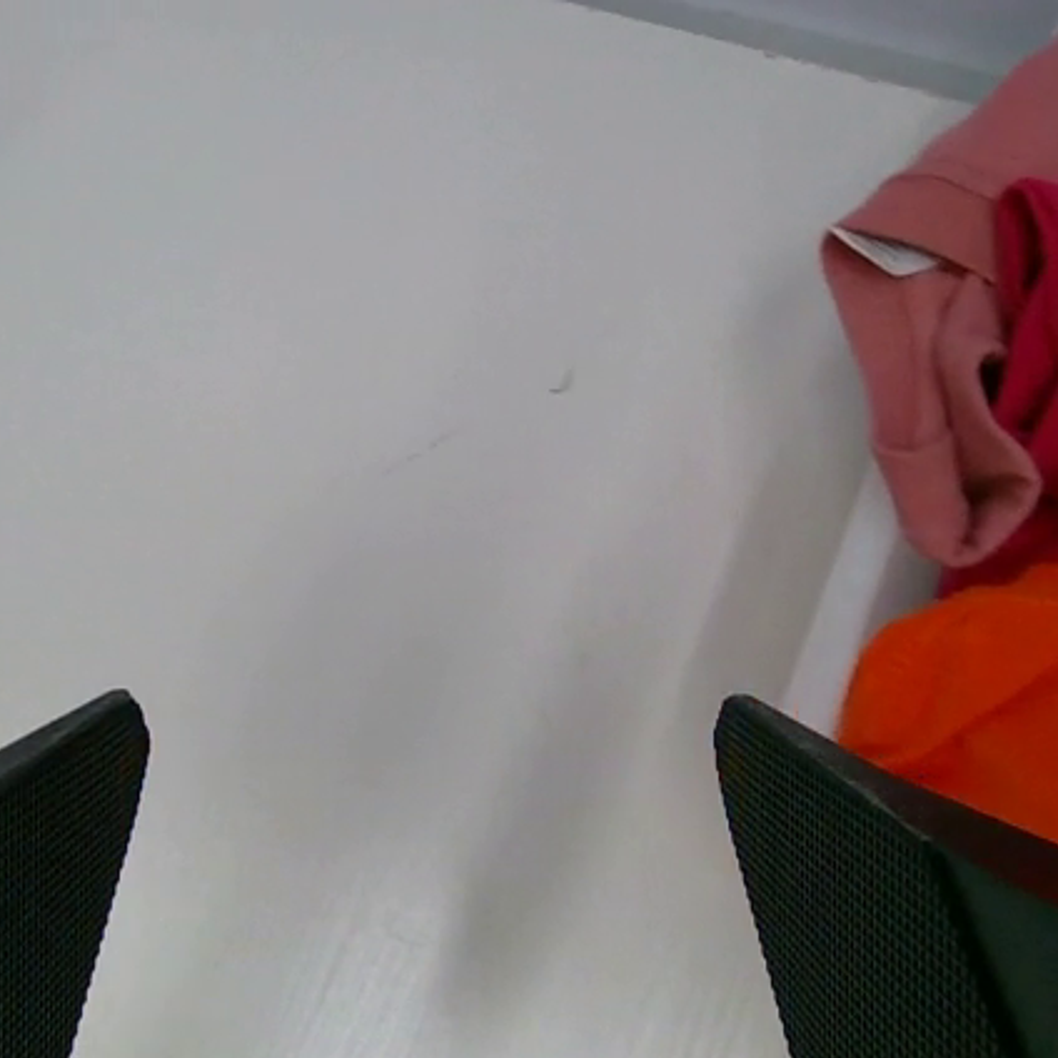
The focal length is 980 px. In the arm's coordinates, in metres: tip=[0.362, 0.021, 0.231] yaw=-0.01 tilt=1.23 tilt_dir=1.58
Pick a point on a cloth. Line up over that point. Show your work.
Cloth: at (1034, 699)
Going straight down, the gripper lands at: (476, 859)
Offset right in the image ≈ 0.139 m
Offset up in the image ≈ 0.024 m
Image right, in the arm's axes = (cos(yaw), sin(yaw)) = (cos(-0.01), sin(-0.01)) = (1.000, -0.010)
Image up, in the arm's axes = (-sin(yaw), cos(yaw)) = (0.010, 1.000)
Move = offset right · image right + offset up · image up = 0.139 · (1.000, -0.010) + 0.024 · (0.010, 1.000) = (0.139, 0.023) m
New position = tip + move = (0.362, 0.021) + (0.139, 0.023) = (0.501, 0.044) m
Length of the move = √(0.139² + 0.023²) = 0.141 m
Lined up to begin with (within 0.02 m)? 0.141 ≥ 0.02, so no
